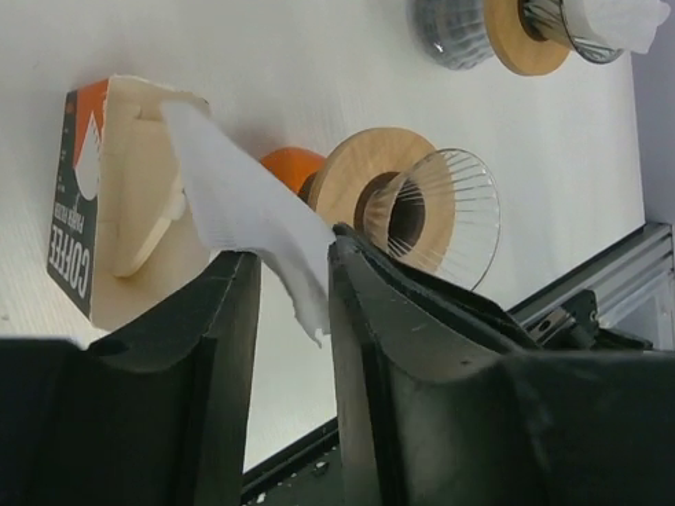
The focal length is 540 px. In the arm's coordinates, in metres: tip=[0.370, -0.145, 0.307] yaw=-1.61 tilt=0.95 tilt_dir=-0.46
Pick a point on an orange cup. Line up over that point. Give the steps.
Orange cup: at (288, 164)
Where the gripper would land: (139, 207)
Offset right in the image ≈ 0.147 m
Offset up in the image ≈ 0.024 m
Image right, in the arm's axes = (cos(yaw), sin(yaw)) = (cos(-1.61), sin(-1.61)) = (-0.039, -0.999)
Image up, in the arm's axes = (-sin(yaw), cos(yaw)) = (0.999, -0.039)
Move = offset right × image right + offset up × image up = 0.147 × (-0.039, -0.999) + 0.024 × (0.999, -0.039) = (0.018, -0.148) m
New position = tip + move = (0.370, -0.145) + (0.018, -0.148) = (0.388, -0.293) m
Distance to move = √(0.018² + (-0.148)²) = 0.149 m
Lined up to begin with (within 0.02 m)? 0.149 ≥ 0.02, so no
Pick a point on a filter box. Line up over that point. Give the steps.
Filter box: at (90, 211)
Where the gripper would land: (139, 207)
Offset right in the image ≈ -0.027 m
Offset up in the image ≈ -0.001 m
Image right, in the arm's axes = (cos(yaw), sin(yaw)) = (cos(-1.61), sin(-1.61)) = (-0.039, -0.999)
Image up, in the arm's axes = (-sin(yaw), cos(yaw)) = (0.999, -0.039)
Move = offset right × image right + offset up × image up = -0.027 × (-0.039, -0.999) + (-0.001) × (0.999, -0.039) = (0.000, 0.027) m
New position = tip + move = (0.370, -0.145) + (0.000, 0.027) = (0.370, -0.118) m
Distance to move = √(0.000² + 0.027²) = 0.027 m
Lined up to begin with (within 0.02 m)? 0.027 ≥ 0.02, so no
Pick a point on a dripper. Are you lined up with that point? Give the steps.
Dripper: at (432, 213)
Where the gripper would land: (139, 207)
Offset right in the image ≈ 0.197 m
Offset up in the image ≈ -0.011 m
Image right, in the arm's axes = (cos(yaw), sin(yaw)) = (cos(-1.61), sin(-1.61)) = (-0.039, -0.999)
Image up, in the arm's axes = (-sin(yaw), cos(yaw)) = (0.999, -0.039)
Move = offset right × image right + offset up × image up = 0.197 × (-0.039, -0.999) + (-0.011) × (0.999, -0.039) = (-0.019, -0.196) m
New position = tip + move = (0.370, -0.145) + (-0.019, -0.196) = (0.351, -0.341) m
Distance to move = √((-0.019)² + (-0.196)²) = 0.197 m
Lined up (within 0.02 m)? 0.197 ≥ 0.02, so no
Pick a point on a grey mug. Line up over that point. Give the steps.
Grey mug: at (452, 14)
Where the gripper would land: (139, 207)
Offset right in the image ≈ 0.303 m
Offset up in the image ≈ 0.162 m
Image right, in the arm's axes = (cos(yaw), sin(yaw)) = (cos(-1.61), sin(-1.61)) = (-0.039, -0.999)
Image up, in the arm's axes = (-sin(yaw), cos(yaw)) = (0.999, -0.039)
Move = offset right × image right + offset up × image up = 0.303 × (-0.039, -0.999) + 0.162 × (0.999, -0.039) = (0.150, -0.309) m
New position = tip + move = (0.370, -0.145) + (0.150, -0.309) = (0.520, -0.454) m
Distance to move = √(0.150² + (-0.309)²) = 0.343 m
Lined up to begin with (within 0.02 m)? 0.343 ≥ 0.02, so no
